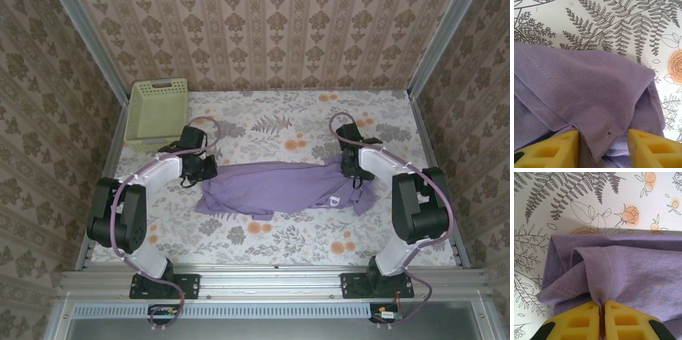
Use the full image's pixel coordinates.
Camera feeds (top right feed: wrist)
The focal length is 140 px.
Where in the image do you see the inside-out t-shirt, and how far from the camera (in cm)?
(587, 84), 10.5 cm

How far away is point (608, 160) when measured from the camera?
10.9 centimetres

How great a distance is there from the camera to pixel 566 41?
0.413 ft

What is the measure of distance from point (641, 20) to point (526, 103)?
0.440ft

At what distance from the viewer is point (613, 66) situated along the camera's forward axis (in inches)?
4.78

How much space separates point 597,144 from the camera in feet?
0.30

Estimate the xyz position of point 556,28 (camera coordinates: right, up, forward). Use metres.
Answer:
(-0.037, 0.050, 0.123)

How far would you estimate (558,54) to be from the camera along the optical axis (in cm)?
11.2

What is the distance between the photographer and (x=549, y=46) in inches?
4.83

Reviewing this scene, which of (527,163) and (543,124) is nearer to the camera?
(527,163)

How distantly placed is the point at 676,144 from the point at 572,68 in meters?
0.08

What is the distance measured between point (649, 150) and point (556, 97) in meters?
0.07

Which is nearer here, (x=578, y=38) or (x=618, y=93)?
(x=618, y=93)

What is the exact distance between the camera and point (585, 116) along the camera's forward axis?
99 mm

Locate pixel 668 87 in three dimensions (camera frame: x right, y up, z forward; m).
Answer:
(0.081, -0.003, 0.153)

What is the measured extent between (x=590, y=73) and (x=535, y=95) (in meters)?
0.04

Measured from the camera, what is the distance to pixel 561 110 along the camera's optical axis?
0.10 m

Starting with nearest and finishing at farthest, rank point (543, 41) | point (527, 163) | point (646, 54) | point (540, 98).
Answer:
point (527, 163), point (540, 98), point (543, 41), point (646, 54)
